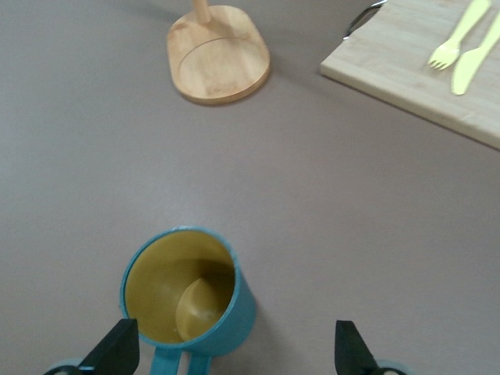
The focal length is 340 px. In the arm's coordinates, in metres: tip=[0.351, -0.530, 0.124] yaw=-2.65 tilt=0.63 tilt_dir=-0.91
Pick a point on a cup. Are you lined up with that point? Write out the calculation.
Cup: pixel (186, 293)
Spot straight below the gripper: (267, 368)
Error right in the image ≈ -0.073 m
Error up in the image ≈ 0.066 m
Image right, in the arm's axes = (cos(yaw), sin(yaw)) = (cos(-2.65), sin(-2.65)) = (-0.882, -0.472)
Image up, in the arm's axes = (-sin(yaw), cos(yaw)) = (0.472, -0.882)
Move = error right * image right + error up * image up = -0.073 * (-0.882, -0.472) + 0.066 * (0.472, -0.882) = (0.096, -0.024) m
New position = tip + move = (0.351, -0.530) + (0.096, -0.024) = (0.447, -0.554) m
Length of the move = sqrt(0.096^2 + (-0.024)^2) = 0.099 m
Lined up (within 0.02 m)? 0.099 >= 0.02, so no
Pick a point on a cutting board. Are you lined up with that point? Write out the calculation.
Cutting board: pixel (380, 61)
Spot straight below the gripper: (267, 368)
Error right in the image ≈ 0.155 m
Error up in the image ≈ 0.340 m
Image right, in the arm's axes = (cos(yaw), sin(yaw)) = (cos(-2.65), sin(-2.65)) = (-0.882, -0.472)
Image up, in the arm's axes = (-sin(yaw), cos(yaw)) = (0.472, -0.882)
Move = error right * image right + error up * image up = 0.155 * (-0.882, -0.472) + 0.340 * (0.472, -0.882) = (0.024, -0.373) m
New position = tip + move = (0.351, -0.530) + (0.024, -0.373) = (0.375, -0.903) m
Length of the move = sqrt(0.024^2 + (-0.373)^2) = 0.374 m
Lined up (within 0.02 m)? 0.374 >= 0.02, so no
